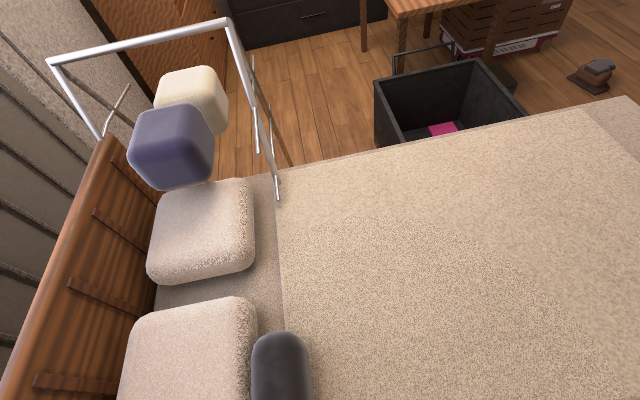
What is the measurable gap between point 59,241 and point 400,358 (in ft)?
3.186

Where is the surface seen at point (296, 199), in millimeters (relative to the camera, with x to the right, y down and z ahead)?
(-90, -2, 1183)

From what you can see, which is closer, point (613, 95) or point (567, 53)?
point (613, 95)

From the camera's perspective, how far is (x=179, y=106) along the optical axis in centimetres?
99.7

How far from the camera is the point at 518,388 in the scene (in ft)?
2.466

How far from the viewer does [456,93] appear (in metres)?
2.012

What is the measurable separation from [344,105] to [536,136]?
1.566 m

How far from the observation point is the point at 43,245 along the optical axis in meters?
1.303

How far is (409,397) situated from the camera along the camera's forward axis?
772mm

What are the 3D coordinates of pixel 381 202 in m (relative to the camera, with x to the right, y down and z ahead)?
(0.224, 0.009, 1.120)

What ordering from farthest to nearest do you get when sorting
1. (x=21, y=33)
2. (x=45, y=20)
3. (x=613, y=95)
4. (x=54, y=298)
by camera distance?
1. (x=613, y=95)
2. (x=45, y=20)
3. (x=21, y=33)
4. (x=54, y=298)

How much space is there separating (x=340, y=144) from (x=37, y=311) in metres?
1.874

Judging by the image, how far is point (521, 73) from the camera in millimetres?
2441

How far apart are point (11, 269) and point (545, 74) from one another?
3.390 meters

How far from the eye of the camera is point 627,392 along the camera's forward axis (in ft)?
2.357

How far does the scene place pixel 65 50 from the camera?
5.412 feet

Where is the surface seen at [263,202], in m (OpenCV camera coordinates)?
(-0.224, 0.010, 1.219)

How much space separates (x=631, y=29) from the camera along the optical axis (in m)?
2.563

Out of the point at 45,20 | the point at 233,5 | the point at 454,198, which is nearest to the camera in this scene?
the point at 454,198

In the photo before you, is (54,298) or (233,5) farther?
(233,5)

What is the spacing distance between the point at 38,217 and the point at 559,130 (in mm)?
2157

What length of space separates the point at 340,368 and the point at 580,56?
10.014ft

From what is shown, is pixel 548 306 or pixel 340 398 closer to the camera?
pixel 340 398
